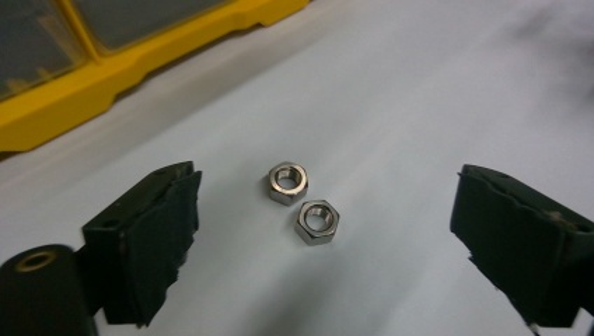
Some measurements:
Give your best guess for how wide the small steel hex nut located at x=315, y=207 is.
about 2.0 centimetres
